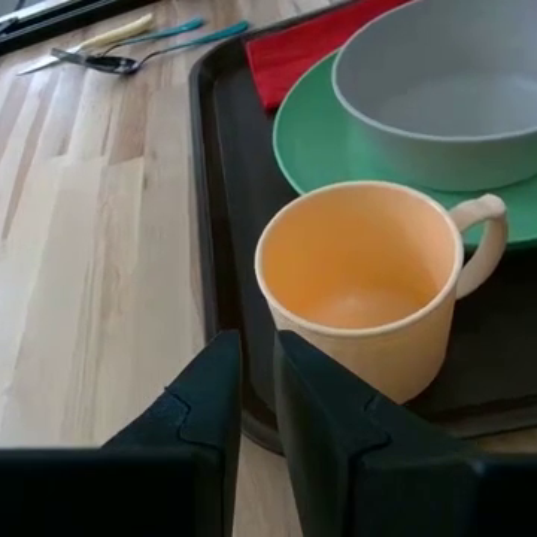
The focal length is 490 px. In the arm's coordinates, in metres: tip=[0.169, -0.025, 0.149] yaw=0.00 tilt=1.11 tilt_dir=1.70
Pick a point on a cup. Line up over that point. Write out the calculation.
Cup: at (366, 276)
Going straight down, the gripper lands at: (327, 536)
Offset right in the image ~ 0.041 m
Offset up in the image ~ 0.116 m
Image right, in the arm's axes = (cos(yaw), sin(yaw)) = (cos(0.00), sin(0.00)) = (1.000, 0.000)
Image up, in the arm's axes = (-sin(yaw), cos(yaw)) = (0.000, 1.000)
Move = offset right * image right + offset up * image up = 0.041 * (1.000, 0.000) + 0.116 * (0.000, 1.000) = (0.041, 0.116) m
Goal = tip + move = (0.169, -0.025) + (0.041, 0.116) = (0.210, 0.091) m
Length of the move = sqrt(0.041**2 + 0.116**2) = 0.123 m
Lined up before moving (within 0.02 m)? 0.123 >= 0.02, so no
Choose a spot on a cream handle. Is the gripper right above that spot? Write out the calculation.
Cream handle: at (478, 209)
Going straight down, the gripper lands at: (327, 536)
Offset right in the image ~ 0.090 m
Offset up in the image ~ 0.105 m
Image right, in the arm's axes = (cos(yaw), sin(yaw)) = (cos(0.00), sin(0.00)) = (1.000, 0.000)
Image up, in the arm's axes = (-sin(yaw), cos(yaw)) = (0.000, 1.000)
Move = offset right * image right + offset up * image up = 0.090 * (1.000, 0.000) + 0.105 * (0.000, 1.000) = (0.090, 0.105) m
Goal = tip + move = (0.169, -0.025) + (0.090, 0.105) = (0.259, 0.080) m
Length of the move = sqrt(0.090**2 + 0.105**2) = 0.138 m
Lined up (within 0.02 m)? 0.138 >= 0.02, so no
